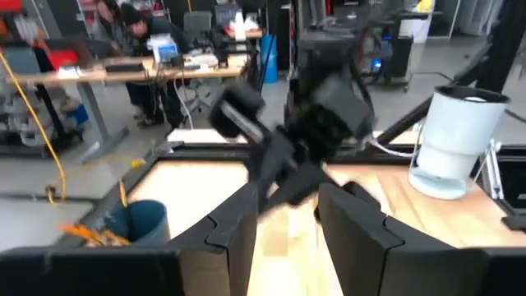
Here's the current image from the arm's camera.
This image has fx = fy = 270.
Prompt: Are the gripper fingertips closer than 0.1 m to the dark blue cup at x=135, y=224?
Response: Nope.

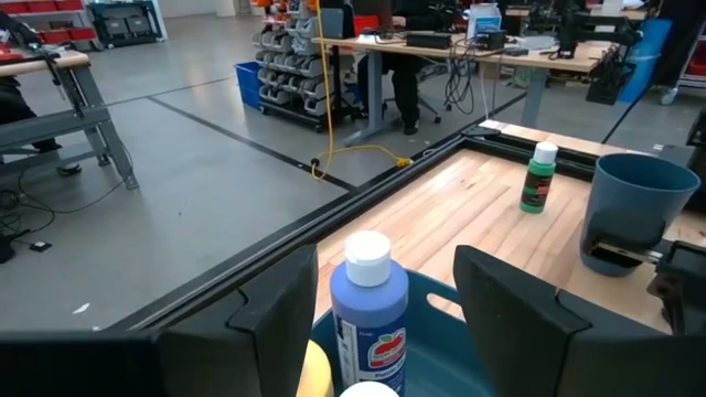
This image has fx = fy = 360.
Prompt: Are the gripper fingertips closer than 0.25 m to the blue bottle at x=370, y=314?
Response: Yep.

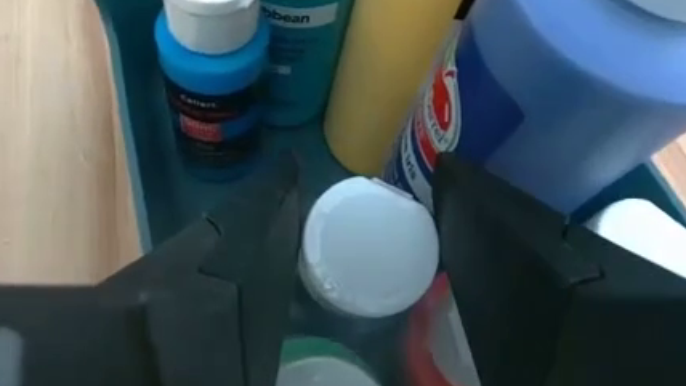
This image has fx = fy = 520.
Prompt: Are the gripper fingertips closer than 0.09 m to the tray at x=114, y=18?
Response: Nope.

